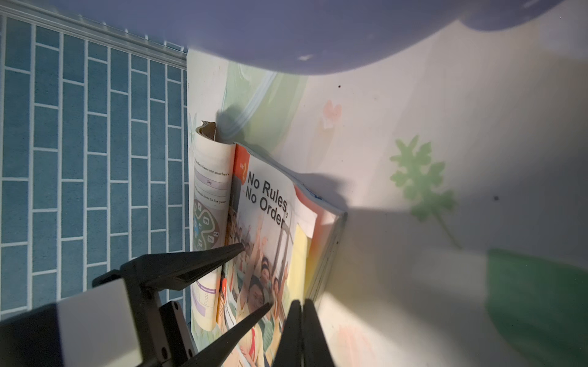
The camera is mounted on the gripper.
Operator: How far from the camera would you say pixel 404,228 is in centimeters?
Robot: 9 centimetres
Operator: So how far away from us is pixel 76,210 in this picture in centimeters?
Robot: 47 centimetres
Operator: Would pixel 158,57 be farther from the viewpoint than pixel 455,279? Return a boolean.
Robot: true
Operator: 8 centimetres: is pixel 374,326 farther than that from the camera? Return a boolean.
Robot: true
Operator: So how much further back is pixel 115,265 than pixel 343,202, then in centimeters?
Robot: 39 centimetres
Operator: How far is pixel 115,265 away from pixel 404,228 in centimeters?
Robot: 67 centimetres
